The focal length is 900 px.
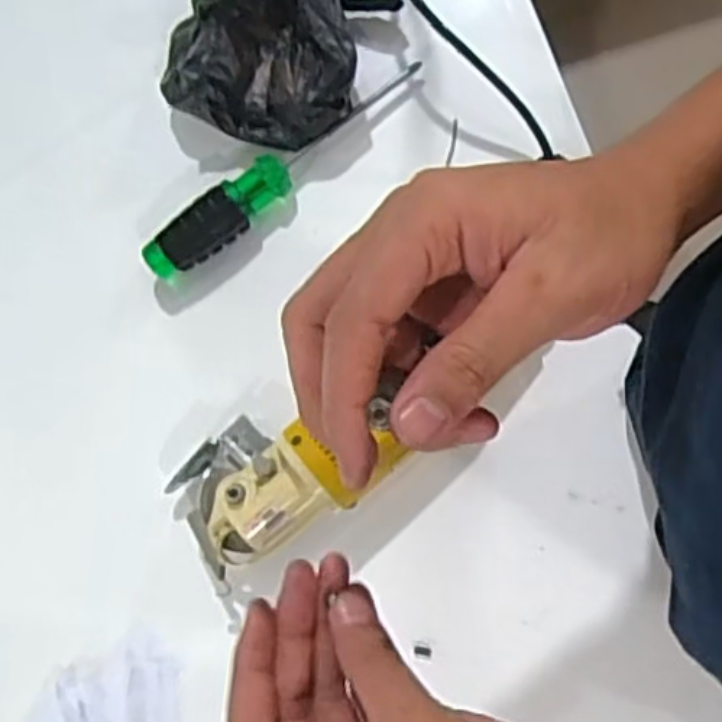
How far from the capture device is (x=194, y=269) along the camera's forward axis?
1.968ft

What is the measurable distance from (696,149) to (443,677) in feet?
1.197

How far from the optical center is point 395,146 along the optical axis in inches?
23.92

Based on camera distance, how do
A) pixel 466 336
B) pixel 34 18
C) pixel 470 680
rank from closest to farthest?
1. pixel 466 336
2. pixel 470 680
3. pixel 34 18

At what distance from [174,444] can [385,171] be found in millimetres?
227

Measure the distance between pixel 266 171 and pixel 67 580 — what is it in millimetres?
288

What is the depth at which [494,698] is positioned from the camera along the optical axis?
1.780ft

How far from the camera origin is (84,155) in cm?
64.4

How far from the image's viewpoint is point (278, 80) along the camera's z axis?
602 millimetres

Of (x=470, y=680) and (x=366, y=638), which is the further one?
(x=470, y=680)

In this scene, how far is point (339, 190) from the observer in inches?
23.83

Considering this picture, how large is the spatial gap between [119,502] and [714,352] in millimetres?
391

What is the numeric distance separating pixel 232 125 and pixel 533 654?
38.8 cm

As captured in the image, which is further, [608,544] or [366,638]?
[608,544]

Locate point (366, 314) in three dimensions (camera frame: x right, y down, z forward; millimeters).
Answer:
(2, -15, 283)

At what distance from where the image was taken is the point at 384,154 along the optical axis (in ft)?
1.992

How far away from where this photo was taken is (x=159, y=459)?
0.596m

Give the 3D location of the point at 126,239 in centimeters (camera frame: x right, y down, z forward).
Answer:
(-15.8, -8.3, 62.4)

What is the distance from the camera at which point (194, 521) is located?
0.556m

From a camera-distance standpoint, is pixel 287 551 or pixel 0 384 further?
pixel 0 384

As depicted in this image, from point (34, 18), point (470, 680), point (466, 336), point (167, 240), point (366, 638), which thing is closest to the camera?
point (466, 336)

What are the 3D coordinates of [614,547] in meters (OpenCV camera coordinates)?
(0.157, 0.116, 0.550)

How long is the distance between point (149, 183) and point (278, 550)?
0.871 ft
